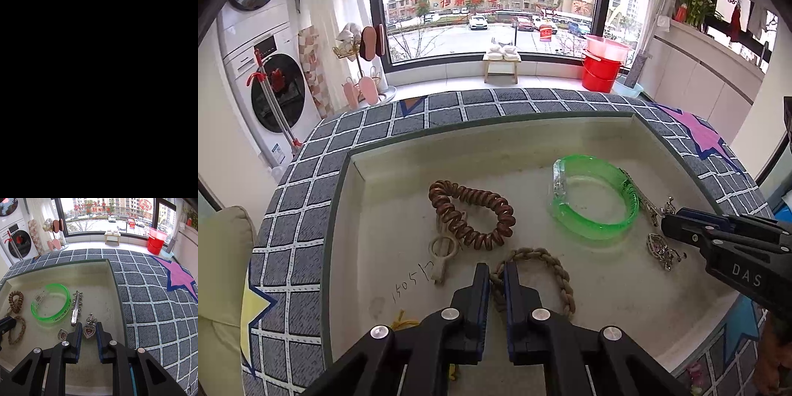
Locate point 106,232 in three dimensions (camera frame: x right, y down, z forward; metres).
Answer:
(0.161, -1.115, 1.349)

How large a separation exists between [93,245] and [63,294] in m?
1.623

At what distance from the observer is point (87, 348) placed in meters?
0.111

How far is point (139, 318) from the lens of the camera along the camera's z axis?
13.9cm

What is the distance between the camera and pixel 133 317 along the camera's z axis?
0.460 feet

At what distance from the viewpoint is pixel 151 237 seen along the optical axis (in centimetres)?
117.7

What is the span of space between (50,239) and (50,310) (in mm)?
1784

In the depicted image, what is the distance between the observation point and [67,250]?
1447 mm

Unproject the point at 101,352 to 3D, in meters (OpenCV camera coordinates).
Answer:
(0.003, 0.044, 0.065)

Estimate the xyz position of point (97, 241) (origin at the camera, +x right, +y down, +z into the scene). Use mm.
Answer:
(3, -1071, 1586)

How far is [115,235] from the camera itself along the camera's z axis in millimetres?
1338

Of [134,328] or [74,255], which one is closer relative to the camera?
[134,328]

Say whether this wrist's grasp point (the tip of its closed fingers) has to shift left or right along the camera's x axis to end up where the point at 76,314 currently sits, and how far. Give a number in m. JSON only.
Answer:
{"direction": "left", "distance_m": 0.019}

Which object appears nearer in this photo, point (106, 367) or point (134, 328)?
point (106, 367)

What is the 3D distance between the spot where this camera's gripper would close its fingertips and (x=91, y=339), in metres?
0.017

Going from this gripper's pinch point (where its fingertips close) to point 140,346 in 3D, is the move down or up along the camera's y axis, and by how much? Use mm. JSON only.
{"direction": "down", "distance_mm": 26}

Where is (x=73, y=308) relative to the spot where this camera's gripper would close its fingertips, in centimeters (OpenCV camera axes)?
(-2.8, -2.5, 1.7)

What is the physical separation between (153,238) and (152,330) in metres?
1.683

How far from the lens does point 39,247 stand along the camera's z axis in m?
1.329

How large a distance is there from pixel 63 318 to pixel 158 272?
0.810ft

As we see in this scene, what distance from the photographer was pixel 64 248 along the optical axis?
4.769 ft

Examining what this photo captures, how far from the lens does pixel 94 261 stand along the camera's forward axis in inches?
6.82

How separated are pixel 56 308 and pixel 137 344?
0.461ft

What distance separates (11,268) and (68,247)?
4.899ft

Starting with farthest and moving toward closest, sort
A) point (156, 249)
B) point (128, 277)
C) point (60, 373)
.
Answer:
point (156, 249) → point (128, 277) → point (60, 373)

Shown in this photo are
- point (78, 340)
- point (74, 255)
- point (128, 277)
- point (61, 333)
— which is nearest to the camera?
point (78, 340)

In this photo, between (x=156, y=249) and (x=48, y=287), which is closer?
(x=48, y=287)
